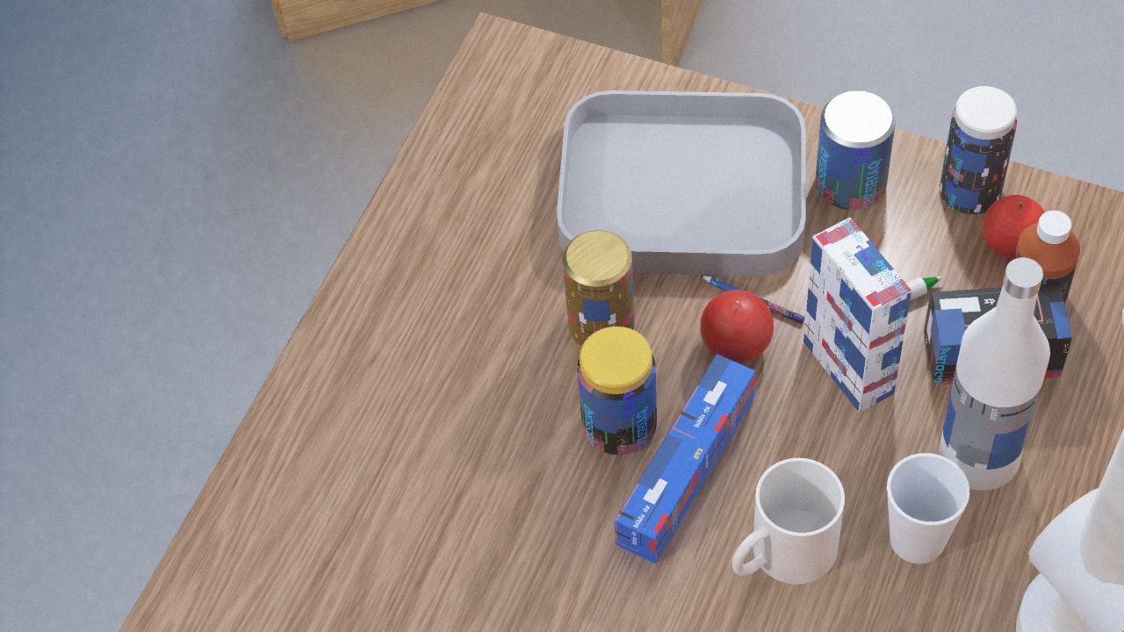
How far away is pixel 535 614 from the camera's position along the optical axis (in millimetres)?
1791

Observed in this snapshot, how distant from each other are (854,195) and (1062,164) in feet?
3.845

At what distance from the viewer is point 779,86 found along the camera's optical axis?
318.0cm

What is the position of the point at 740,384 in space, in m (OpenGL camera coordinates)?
(0.169, -0.064, -1.857)

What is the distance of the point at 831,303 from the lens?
1826 mm

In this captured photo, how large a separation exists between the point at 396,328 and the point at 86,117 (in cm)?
143.2

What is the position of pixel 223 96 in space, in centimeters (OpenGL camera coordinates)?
(-55.8, 36.2, -323.2)

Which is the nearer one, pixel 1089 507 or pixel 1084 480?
pixel 1089 507

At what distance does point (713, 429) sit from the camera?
1.831 meters

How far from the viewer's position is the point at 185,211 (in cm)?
310.2

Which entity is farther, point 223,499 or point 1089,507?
point 223,499

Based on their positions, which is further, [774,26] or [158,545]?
[774,26]

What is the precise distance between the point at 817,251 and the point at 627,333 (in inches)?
7.49

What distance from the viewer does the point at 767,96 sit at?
6.781ft

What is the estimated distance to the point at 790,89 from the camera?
317.5cm

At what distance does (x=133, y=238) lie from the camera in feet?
10.098

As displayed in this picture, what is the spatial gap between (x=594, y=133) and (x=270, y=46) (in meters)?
1.326
